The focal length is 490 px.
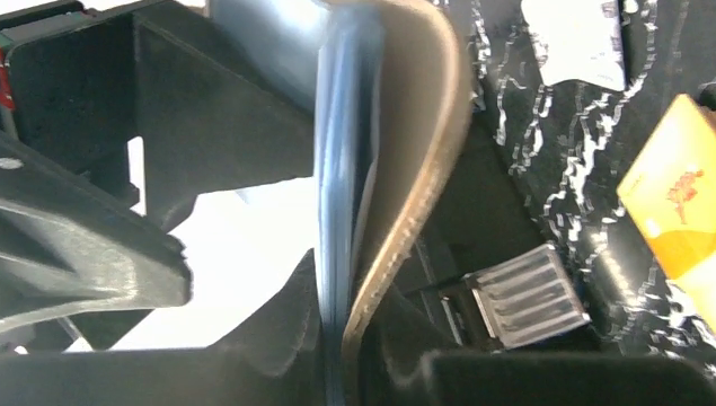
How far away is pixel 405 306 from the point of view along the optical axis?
0.098 m

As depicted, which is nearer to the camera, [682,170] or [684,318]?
[682,170]

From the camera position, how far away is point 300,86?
13.2 centimetres

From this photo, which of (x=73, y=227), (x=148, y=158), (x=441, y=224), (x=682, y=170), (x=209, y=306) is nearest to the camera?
(x=73, y=227)

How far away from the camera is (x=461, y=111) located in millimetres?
90

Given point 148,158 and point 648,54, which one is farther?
point 648,54

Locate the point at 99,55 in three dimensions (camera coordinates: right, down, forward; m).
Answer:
(-0.078, -0.045, 0.145)

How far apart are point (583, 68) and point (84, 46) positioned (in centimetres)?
23.4

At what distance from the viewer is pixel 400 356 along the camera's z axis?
0.074 meters

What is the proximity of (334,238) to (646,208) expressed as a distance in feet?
0.689

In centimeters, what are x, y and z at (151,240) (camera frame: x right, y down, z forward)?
(-4.0, 0.7, 9.3)

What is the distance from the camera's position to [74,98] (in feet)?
0.478

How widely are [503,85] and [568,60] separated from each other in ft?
0.434

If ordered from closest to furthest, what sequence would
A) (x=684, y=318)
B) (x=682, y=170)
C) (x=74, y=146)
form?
(x=74, y=146)
(x=682, y=170)
(x=684, y=318)

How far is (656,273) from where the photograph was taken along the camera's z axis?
26.3 centimetres

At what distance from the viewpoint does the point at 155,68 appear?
154mm

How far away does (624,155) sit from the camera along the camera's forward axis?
256mm

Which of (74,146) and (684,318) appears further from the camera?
(684,318)

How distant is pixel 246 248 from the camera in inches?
30.30

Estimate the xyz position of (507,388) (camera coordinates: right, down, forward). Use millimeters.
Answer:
(10, 12, 32)

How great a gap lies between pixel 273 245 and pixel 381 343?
0.705 m

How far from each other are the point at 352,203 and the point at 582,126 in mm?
248

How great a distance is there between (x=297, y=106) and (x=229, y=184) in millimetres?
42
